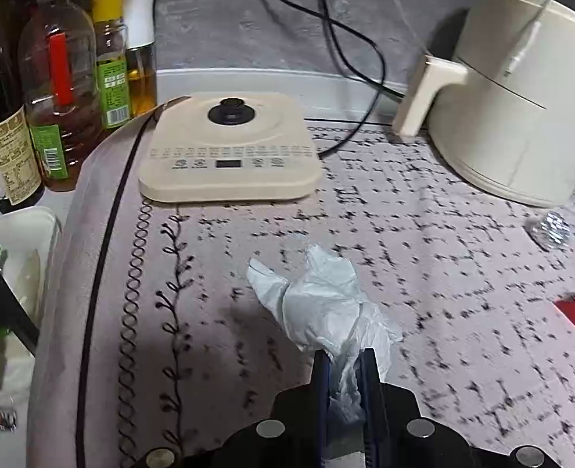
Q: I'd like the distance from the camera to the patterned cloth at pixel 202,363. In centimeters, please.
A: approximately 20.6 centimeters
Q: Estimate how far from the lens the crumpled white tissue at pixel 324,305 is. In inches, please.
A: approximately 5.6 inches
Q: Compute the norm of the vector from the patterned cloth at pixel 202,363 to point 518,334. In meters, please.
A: approximately 0.242 meters
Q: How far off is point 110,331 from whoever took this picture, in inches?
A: approximately 8.4 inches
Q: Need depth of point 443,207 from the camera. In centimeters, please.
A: approximately 35.1 centimeters
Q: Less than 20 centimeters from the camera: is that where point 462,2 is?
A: no
